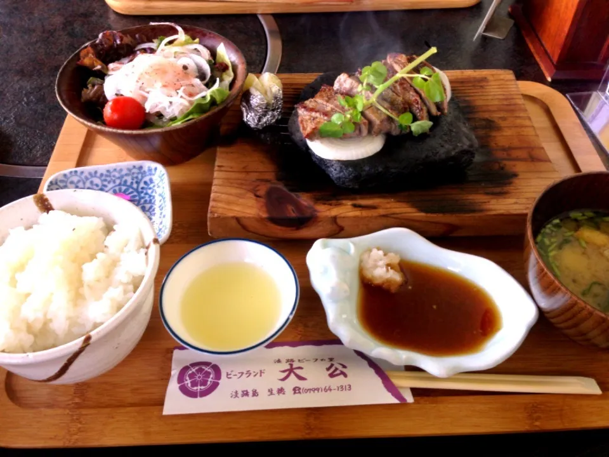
Relative to the camera, the white bowl with yellow liquid at [228, 296] sits at a depth of fifteen inches.
Weighing the grilled steak at [370, 114] against the wooden chopsticks at [497, 383] for camera distance, the nearer is the wooden chopsticks.
Of the spot at pixel [369, 304] and the spot at pixel [225, 73], the more distant from the viewpoint is the spot at pixel [225, 73].
The Euclidean distance from the spot at pixel [398, 353] to the wooden chopsticks at [497, 383] measures two inches.
Between the spot at pixel [398, 353] and the dark brown bowl at [160, 137], the one lying at greater depth is the dark brown bowl at [160, 137].
The estimated depth of the spot at pixel [542, 346] from the camera is fifteen inches.
The white bowl with yellow liquid at [228, 296] lies at a distance from the dark brown bowl at [160, 137] of about five inches.
